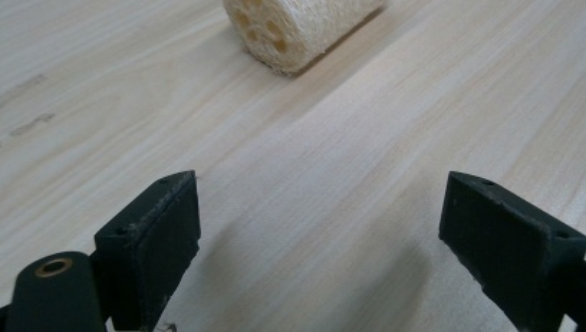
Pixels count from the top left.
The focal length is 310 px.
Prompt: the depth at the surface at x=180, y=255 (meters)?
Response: 0.080 m

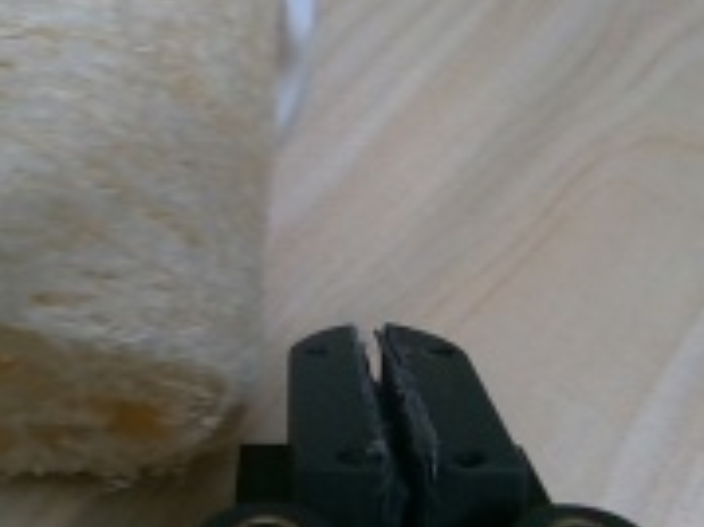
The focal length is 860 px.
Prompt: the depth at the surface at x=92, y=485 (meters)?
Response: 0.112 m

